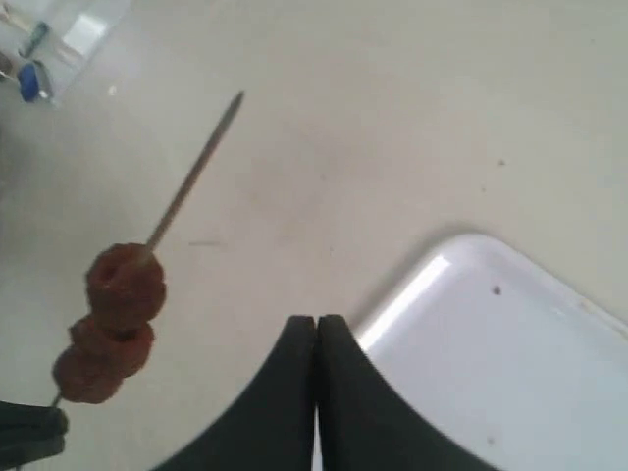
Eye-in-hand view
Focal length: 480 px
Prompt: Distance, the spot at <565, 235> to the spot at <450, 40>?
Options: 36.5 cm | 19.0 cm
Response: 19.0 cm

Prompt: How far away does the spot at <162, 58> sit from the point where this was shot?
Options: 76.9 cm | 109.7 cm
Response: 76.9 cm

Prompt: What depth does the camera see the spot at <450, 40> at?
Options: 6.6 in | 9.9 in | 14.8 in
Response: 14.8 in

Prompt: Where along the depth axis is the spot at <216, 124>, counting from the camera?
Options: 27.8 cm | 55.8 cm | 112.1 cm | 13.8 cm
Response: 55.8 cm

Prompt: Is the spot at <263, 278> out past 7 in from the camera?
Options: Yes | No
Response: Yes

